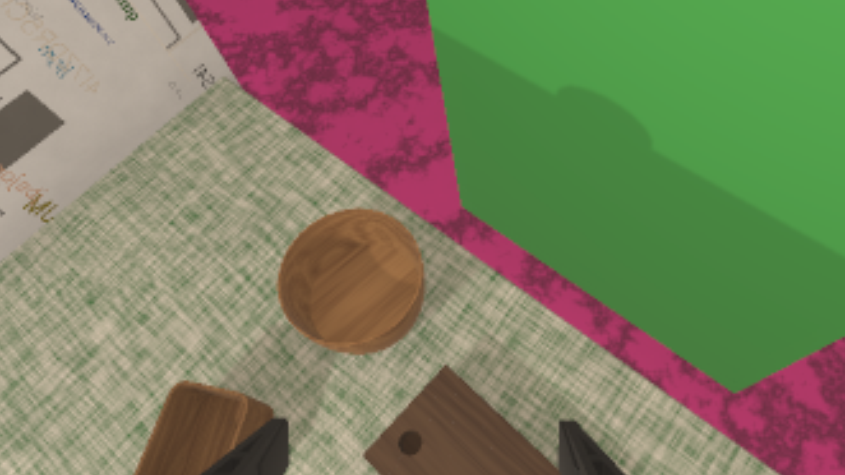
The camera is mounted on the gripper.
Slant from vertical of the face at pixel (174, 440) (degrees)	1
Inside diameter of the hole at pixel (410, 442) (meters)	0.018
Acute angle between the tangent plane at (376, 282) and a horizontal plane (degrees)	0
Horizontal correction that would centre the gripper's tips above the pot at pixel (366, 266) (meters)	0.191
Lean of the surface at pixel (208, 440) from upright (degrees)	90
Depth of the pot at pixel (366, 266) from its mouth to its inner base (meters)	0.057
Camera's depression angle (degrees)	63
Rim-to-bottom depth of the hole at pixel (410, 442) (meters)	0.019
